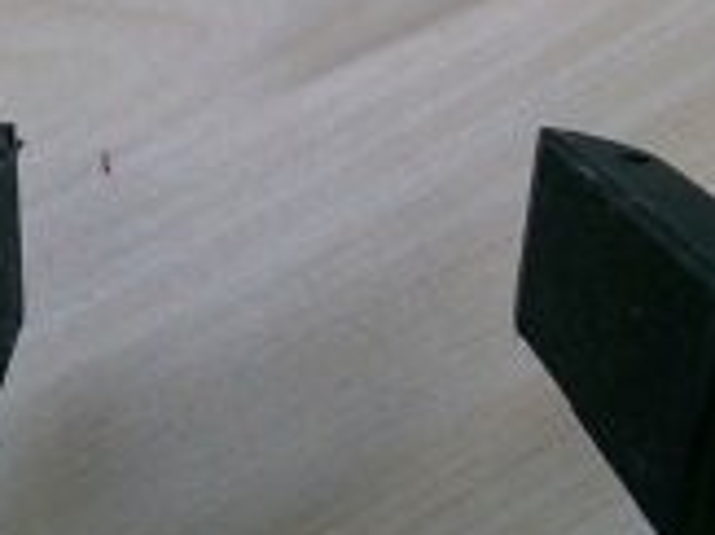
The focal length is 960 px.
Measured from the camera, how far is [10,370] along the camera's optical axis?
0.125 metres

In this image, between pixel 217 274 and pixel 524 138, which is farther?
pixel 524 138

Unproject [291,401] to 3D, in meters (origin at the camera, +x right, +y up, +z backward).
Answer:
(-0.009, -0.018, -0.132)

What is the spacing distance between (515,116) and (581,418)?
70 millimetres

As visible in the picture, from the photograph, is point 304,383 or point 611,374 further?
point 304,383

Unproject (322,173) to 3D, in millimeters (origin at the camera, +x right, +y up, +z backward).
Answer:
(-6, 15, -148)

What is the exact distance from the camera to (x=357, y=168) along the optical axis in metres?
0.149

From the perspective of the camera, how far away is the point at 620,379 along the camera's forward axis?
93mm

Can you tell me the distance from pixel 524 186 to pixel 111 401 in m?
0.072

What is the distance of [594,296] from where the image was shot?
0.318ft

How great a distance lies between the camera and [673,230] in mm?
87

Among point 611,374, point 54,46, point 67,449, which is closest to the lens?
point 611,374

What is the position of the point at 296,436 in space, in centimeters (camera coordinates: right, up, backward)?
(-0.9, -2.3, -13.0)

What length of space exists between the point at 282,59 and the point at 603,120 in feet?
0.175

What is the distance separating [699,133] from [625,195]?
3.13 inches

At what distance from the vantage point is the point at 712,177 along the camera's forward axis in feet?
0.530

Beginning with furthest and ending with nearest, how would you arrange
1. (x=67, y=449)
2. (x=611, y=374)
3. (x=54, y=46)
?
(x=54, y=46) > (x=67, y=449) > (x=611, y=374)

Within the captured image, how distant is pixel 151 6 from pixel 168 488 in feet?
0.260

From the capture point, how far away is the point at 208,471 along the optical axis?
0.126 meters

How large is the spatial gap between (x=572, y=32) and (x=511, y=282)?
1.98 inches

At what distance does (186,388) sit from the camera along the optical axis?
13.0 centimetres

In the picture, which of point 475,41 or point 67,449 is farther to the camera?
point 475,41

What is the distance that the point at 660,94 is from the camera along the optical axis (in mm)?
167
